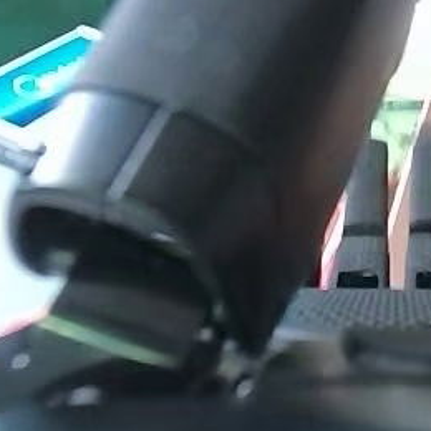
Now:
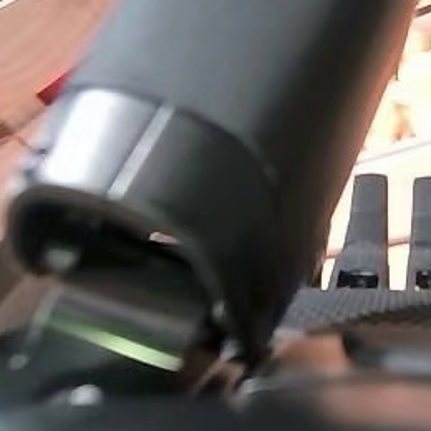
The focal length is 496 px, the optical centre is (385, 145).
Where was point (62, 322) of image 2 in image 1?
on the gripper
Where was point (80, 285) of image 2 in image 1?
on the gripper
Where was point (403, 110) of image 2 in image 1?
out of view
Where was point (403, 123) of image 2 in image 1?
out of view
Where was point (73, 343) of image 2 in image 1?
on the gripper
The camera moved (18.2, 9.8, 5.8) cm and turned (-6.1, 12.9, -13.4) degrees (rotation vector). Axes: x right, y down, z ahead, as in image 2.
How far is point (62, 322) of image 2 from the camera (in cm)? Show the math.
Same point in image 1: it moves with the camera, so can't triangulate
Depth by eye ≈ 5.1 cm
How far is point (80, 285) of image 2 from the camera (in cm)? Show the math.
Same point in image 1: it moves with the camera, so can't triangulate
Depth by eye ≈ 5.2 cm
